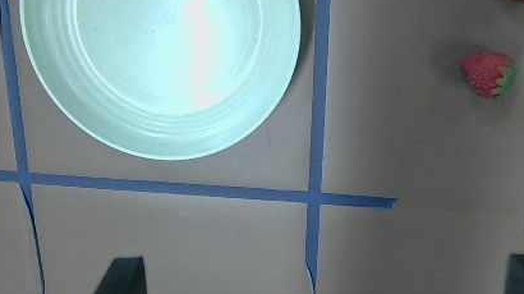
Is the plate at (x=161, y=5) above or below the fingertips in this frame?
The plate at (x=161, y=5) appears above the fingertips in the frame.
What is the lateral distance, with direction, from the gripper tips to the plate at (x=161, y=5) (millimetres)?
101 mm left, roughly.
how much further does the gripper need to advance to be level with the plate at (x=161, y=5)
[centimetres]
The plate at (x=161, y=5) is 27.8 cm ahead.
